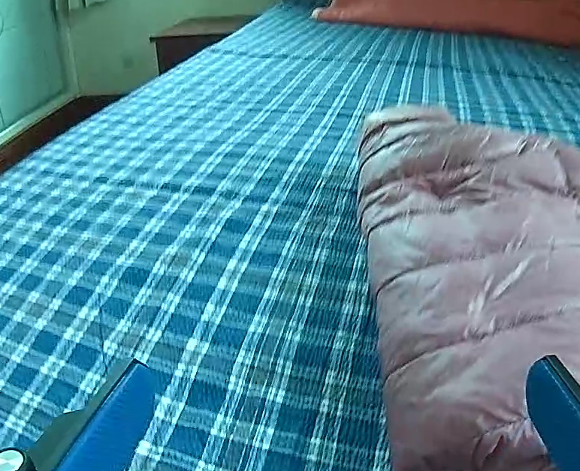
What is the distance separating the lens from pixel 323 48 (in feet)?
3.555

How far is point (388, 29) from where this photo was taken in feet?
4.271

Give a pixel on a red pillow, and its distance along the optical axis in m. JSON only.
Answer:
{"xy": [454, 6], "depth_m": 1.362}

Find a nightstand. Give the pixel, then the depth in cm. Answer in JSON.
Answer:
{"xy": [191, 40], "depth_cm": 182.1}

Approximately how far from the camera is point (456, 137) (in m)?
0.437

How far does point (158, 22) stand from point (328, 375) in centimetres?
231.7

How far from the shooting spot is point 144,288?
395 mm

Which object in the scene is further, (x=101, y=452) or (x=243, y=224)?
(x=243, y=224)

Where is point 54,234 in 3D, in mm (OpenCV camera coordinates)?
(-262, -2, 470)

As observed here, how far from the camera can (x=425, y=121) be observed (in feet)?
1.561

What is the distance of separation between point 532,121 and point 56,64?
253.2 centimetres

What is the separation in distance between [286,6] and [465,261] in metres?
1.637

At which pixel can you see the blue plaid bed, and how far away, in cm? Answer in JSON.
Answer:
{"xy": [191, 231], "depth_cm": 46.2}

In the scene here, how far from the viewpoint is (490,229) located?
32.7cm

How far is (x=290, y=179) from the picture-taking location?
0.539 metres

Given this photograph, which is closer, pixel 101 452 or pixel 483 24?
pixel 101 452

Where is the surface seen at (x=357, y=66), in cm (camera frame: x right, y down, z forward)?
(13.9, -35.9, 93.8)

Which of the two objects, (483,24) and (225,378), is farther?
(483,24)

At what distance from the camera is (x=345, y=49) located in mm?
1069

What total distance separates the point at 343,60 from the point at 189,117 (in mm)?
433
